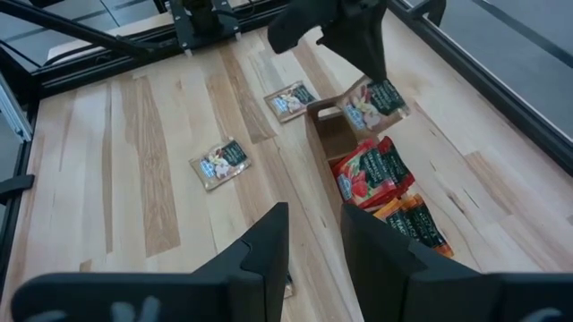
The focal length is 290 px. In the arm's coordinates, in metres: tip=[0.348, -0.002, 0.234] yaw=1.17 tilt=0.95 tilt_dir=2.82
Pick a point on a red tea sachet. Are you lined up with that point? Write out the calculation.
Red tea sachet: pixel (367, 186)
Spot straight below the gripper: (322, 306)
Offset right in the picture ≈ 0.058 m
Offset up in the picture ≈ 0.114 m
Picture right, in the arm's axes = (cos(yaw), sin(yaw)) = (cos(1.17), sin(1.17)) = (0.390, 0.921)
Picture up, in the arm's axes = (-sin(yaw), cos(yaw)) = (-0.921, 0.390)
Move = offset right · picture right + offset up · picture up = 0.058 · (0.390, 0.921) + 0.114 · (-0.921, 0.390) = (-0.082, 0.098) m
New position = tip + move = (0.348, -0.002) + (-0.082, 0.098) = (0.266, 0.096) m
Distance to move = √((-0.082)² + 0.098²) = 0.128 m
Lined up (within 0.02 m)? 0.128 ≥ 0.02, so no
